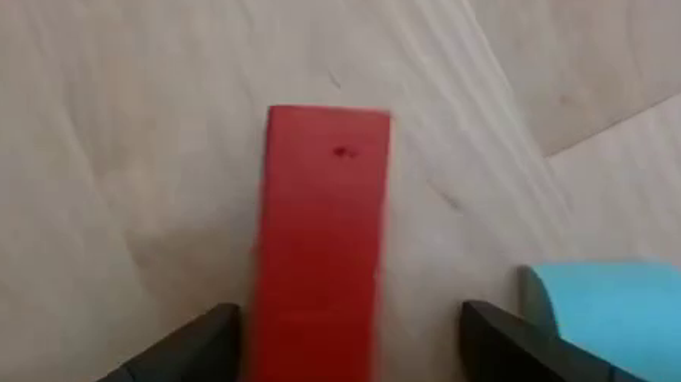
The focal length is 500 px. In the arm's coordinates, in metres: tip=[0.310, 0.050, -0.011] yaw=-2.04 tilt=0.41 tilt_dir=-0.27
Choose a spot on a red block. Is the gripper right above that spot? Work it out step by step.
Red block: pixel (312, 335)
Spot straight below the gripper: (356, 321)
Offset right in the picture ≈ -0.008 m
Offset up in the picture ≈ 0.000 m
Picture right, in the arm's axes = (cos(yaw), sin(yaw)) = (cos(-2.04), sin(-2.04)) = (-0.452, -0.892)
Picture up, in the arm's axes = (-sin(yaw), cos(yaw)) = (0.892, -0.452)
Move = offset right × picture right + offset up × picture up = -0.008 × (-0.452, -0.892) + 0.000 × (0.892, -0.452) = (0.004, 0.007) m
New position = tip + move = (0.310, 0.050) + (0.004, 0.007) = (0.314, 0.057) m
Distance to move = √(0.004² + 0.007²) = 0.008 m
Lined up (within 0.02 m)? 0.008 < 0.02, so yes
